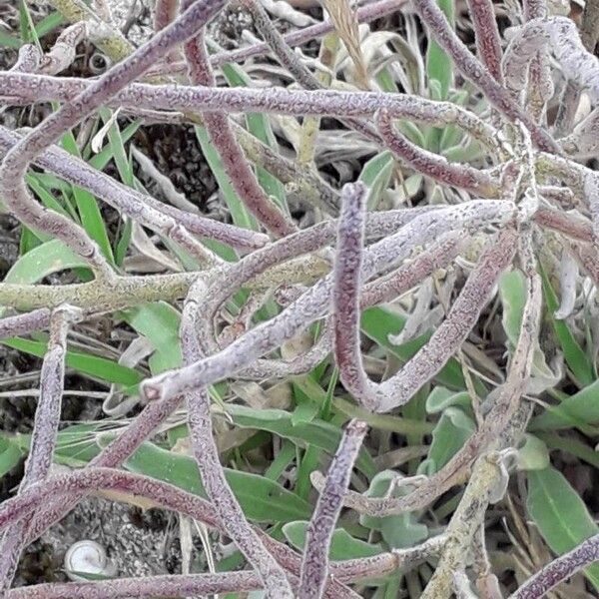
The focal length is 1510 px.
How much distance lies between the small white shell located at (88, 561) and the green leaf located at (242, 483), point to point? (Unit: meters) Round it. Roughly 0.04 meters in a straight line.
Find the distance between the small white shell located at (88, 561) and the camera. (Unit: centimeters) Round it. It's 31 centimeters away.
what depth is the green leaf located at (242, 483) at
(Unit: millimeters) The camera is 292 millimeters from the green leaf located at (242, 483).
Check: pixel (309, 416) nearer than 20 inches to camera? Yep
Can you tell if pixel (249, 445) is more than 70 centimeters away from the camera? Nope
